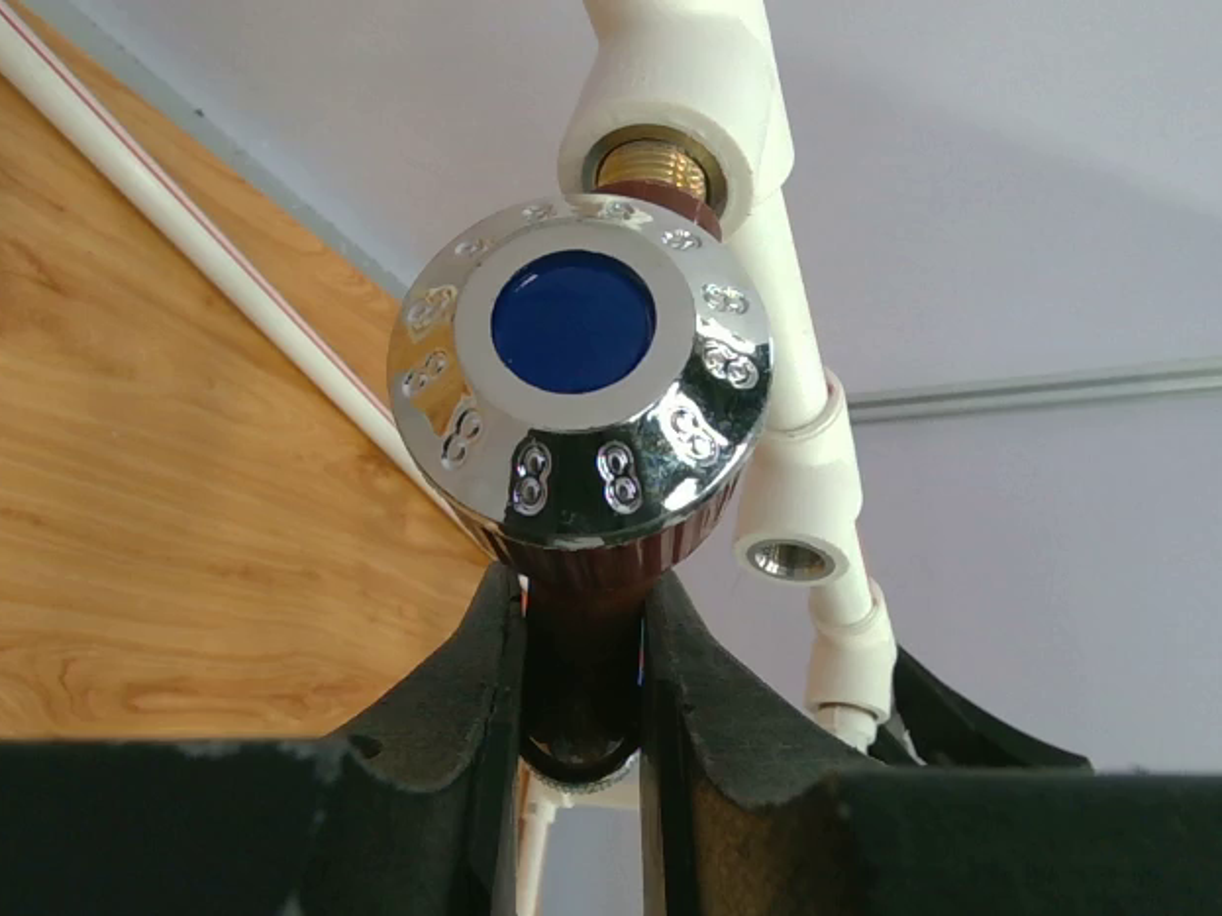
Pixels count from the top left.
Measured from the camera, the closer of the blue cap at <575, 383> and the empty tee socket at <789, 559> is the blue cap.
The blue cap at <575, 383> measures 18 mm across.
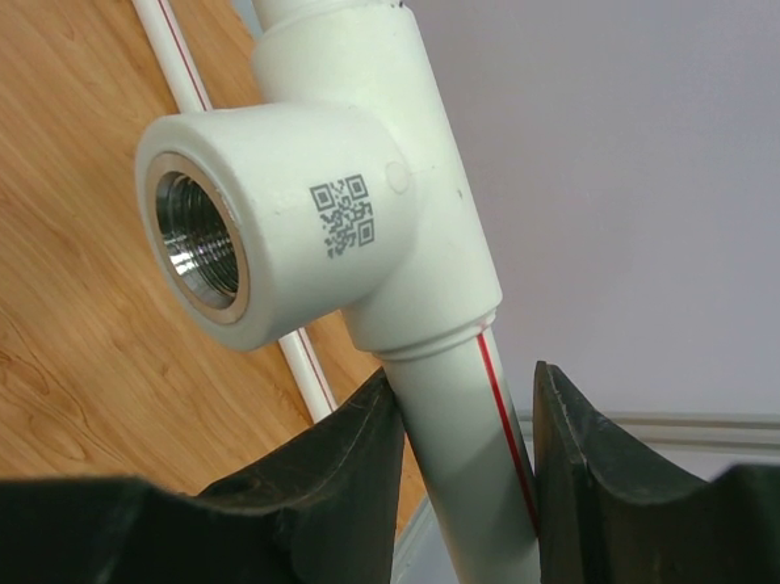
The empty tee socket at <198, 243> measures 45 mm across.
